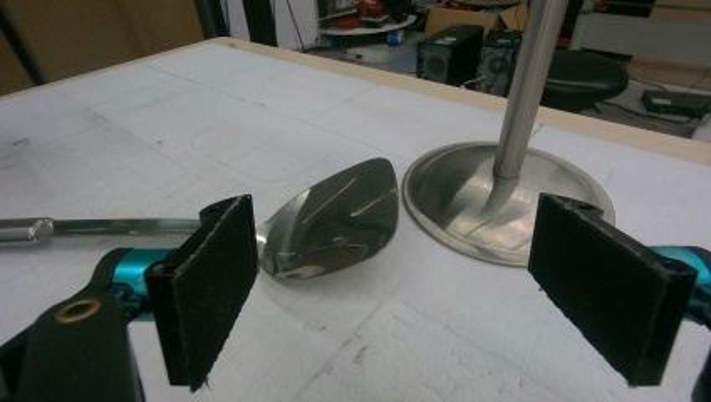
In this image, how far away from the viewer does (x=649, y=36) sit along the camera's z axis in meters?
1.48

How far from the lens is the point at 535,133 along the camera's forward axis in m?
0.34

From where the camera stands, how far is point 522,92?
221 millimetres

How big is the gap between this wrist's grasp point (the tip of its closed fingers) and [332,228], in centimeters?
8.2

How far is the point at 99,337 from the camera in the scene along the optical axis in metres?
0.05

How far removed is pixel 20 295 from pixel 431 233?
255mm

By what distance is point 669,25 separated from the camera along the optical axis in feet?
4.68

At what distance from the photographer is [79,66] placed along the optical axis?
4.993ft

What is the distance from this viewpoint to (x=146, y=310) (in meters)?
0.07

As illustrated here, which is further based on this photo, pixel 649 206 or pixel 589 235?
pixel 649 206

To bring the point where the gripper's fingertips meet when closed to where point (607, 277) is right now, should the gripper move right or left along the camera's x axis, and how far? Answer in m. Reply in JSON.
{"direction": "right", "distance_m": 0.042}

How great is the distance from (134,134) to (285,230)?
0.28 metres

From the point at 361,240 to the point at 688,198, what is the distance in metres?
0.24

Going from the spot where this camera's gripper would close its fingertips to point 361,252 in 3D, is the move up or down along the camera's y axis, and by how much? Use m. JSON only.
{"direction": "down", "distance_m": 0.020}

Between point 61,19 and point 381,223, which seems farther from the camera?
point 61,19

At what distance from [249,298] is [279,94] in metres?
0.31

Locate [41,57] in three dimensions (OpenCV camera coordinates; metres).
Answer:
(-1.254, -0.570, 1.445)

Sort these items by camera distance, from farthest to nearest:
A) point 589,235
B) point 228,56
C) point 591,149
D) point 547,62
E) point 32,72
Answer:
point 32,72
point 228,56
point 591,149
point 547,62
point 589,235

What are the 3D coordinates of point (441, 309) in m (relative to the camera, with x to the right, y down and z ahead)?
(0.047, 0.059, 0.196)

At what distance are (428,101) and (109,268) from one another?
1.252 ft

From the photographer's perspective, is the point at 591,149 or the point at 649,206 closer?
the point at 649,206

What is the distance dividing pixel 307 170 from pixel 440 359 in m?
0.19

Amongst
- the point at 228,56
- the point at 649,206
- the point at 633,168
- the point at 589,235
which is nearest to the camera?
the point at 589,235

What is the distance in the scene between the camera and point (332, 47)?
108.31 inches

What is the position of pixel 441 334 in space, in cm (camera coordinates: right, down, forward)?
(4.4, 6.8, 18.5)

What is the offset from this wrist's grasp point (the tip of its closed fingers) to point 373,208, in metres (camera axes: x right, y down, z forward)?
(0.001, -0.002, 0.081)

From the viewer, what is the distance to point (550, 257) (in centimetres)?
9.2
